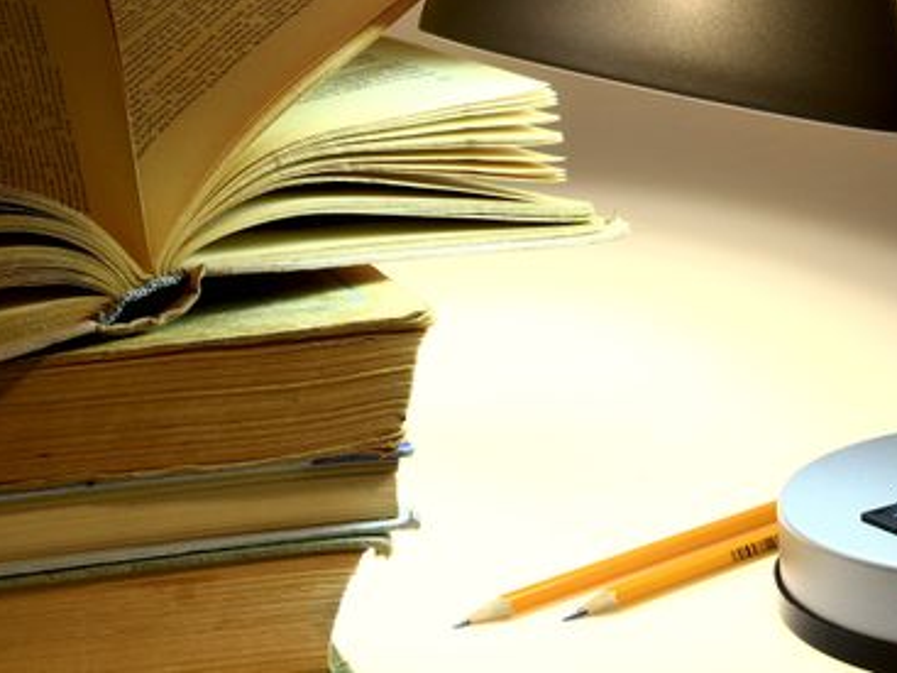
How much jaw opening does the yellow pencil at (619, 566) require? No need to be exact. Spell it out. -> Six millimetres.
